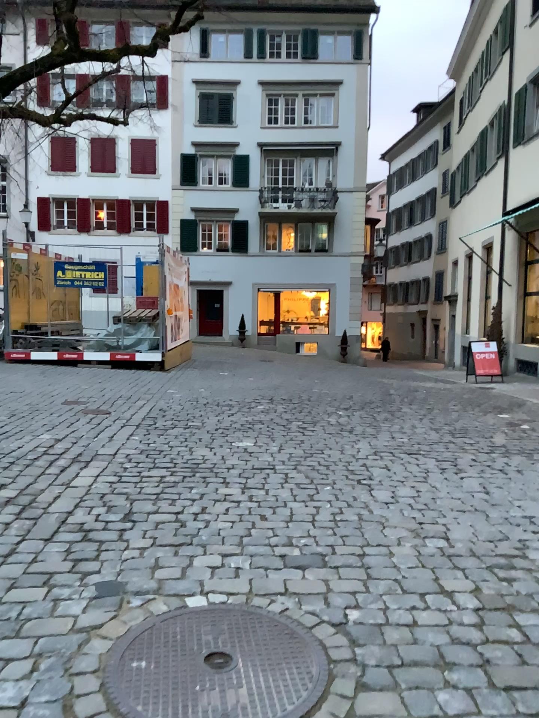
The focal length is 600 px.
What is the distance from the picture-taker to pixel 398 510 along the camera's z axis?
3.69 metres

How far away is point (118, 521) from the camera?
336 centimetres

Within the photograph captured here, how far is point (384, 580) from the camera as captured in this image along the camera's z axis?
270 cm

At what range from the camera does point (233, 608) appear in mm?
2400

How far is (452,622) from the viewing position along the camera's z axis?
235 centimetres

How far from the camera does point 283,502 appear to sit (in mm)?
3807

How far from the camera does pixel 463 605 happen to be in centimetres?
249

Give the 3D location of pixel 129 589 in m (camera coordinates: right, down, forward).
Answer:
(-0.60, 1.02, 2.55)

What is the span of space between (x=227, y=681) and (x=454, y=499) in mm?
2423

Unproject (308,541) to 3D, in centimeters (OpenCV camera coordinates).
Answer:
(21, 101, 314)

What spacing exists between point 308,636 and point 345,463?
2658 mm

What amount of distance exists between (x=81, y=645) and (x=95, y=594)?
1.22 ft

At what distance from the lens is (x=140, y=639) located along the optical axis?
2168 millimetres

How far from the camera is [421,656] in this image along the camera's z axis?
2.11 meters

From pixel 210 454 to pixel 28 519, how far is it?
180 cm

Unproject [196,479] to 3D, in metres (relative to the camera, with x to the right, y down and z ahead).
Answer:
(-0.51, 0.92, 4.24)
